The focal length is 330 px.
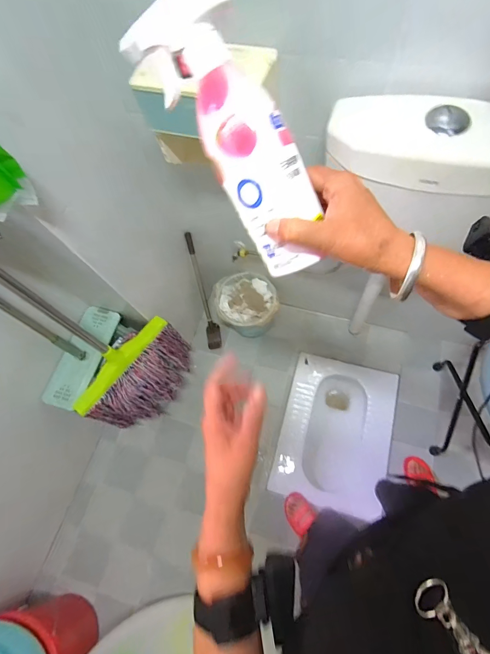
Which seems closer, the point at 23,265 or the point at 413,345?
the point at 23,265

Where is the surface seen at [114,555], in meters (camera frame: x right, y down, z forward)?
(-0.483, 0.856, 1.281)

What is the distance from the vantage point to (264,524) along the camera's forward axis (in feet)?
3.98

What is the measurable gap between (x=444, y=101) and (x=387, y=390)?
43.30 inches

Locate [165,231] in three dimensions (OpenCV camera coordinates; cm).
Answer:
(-26.6, -32.3, 112.4)

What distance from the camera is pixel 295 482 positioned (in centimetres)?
129.1

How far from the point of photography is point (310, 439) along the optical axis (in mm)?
1361

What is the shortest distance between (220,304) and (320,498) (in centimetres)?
85.0

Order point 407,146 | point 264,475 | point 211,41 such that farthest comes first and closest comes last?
point 264,475, point 407,146, point 211,41

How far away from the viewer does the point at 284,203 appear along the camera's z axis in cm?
26.5

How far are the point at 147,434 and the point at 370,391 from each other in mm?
966

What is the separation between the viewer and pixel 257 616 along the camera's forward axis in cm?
31.0

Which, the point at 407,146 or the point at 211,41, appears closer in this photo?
the point at 211,41

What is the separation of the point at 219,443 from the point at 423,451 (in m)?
1.23

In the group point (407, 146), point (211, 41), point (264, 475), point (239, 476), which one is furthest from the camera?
point (264, 475)

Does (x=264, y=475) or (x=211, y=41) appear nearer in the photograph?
(x=211, y=41)

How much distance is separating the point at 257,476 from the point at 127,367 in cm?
65.3

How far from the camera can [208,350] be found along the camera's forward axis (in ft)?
4.85

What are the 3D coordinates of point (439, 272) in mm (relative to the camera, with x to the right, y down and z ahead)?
(159, -45, 255)

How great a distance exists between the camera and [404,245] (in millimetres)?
258

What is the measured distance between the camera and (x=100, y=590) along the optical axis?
123.2 cm

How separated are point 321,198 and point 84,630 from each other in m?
1.44

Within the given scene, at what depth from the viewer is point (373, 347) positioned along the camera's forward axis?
1.42 metres
